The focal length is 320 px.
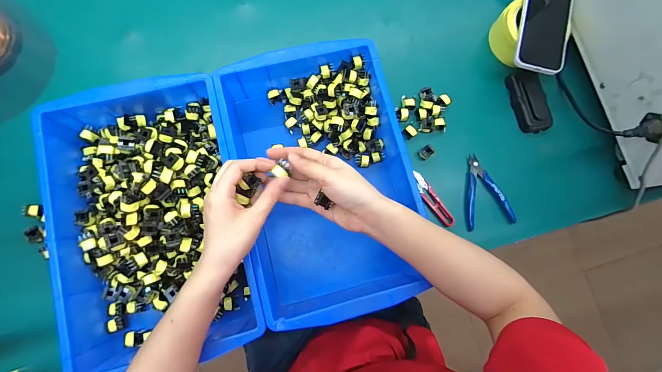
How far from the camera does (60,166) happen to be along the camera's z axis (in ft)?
1.396

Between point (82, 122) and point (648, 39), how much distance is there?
76.3cm

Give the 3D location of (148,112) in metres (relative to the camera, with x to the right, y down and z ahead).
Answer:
(-0.272, -0.110, 0.475)

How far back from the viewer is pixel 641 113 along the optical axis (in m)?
0.434

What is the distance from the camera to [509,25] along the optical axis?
0.497 meters

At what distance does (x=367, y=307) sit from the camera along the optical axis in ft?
1.309

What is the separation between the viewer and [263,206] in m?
0.338

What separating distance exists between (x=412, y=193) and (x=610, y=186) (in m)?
0.329

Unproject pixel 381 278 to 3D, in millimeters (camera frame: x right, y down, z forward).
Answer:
(76, 141, 485)

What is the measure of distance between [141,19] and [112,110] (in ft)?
0.622

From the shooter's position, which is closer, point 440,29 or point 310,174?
point 310,174

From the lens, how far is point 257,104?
0.507 metres

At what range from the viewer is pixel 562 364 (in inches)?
10.77

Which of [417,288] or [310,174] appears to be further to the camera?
[417,288]

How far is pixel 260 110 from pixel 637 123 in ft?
1.780

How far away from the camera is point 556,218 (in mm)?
516

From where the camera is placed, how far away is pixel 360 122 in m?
0.460

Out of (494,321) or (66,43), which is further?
(66,43)

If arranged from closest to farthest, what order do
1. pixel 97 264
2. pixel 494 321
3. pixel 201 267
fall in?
1. pixel 201 267
2. pixel 494 321
3. pixel 97 264

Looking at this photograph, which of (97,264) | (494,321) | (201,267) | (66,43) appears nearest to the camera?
(201,267)

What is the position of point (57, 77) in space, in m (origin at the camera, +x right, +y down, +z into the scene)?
(-0.440, -0.174, 0.511)

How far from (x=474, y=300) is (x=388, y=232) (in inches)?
5.18

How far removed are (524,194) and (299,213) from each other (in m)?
0.379
